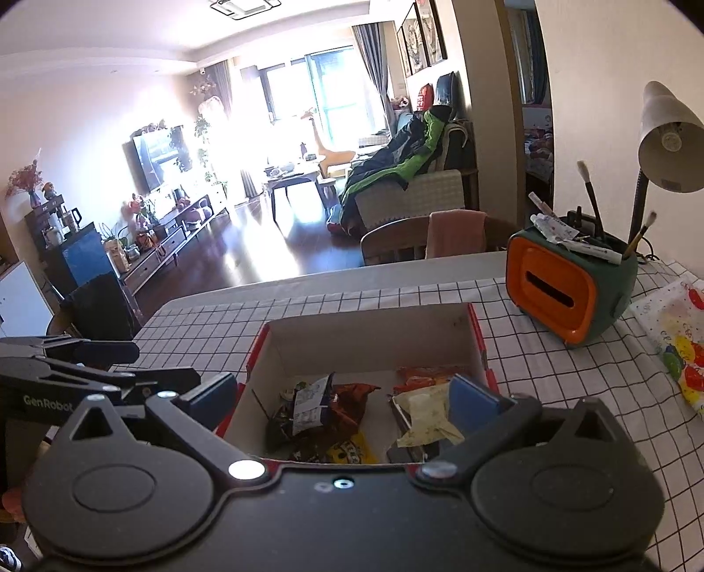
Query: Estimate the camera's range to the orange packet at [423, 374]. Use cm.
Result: 38.3 cm
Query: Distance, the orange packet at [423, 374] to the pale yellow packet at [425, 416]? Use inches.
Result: 3.4 in
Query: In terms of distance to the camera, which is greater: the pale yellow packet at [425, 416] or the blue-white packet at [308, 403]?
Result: the blue-white packet
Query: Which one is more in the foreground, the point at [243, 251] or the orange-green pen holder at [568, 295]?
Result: the orange-green pen holder at [568, 295]
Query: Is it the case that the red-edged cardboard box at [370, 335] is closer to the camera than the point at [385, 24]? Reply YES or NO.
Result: YES
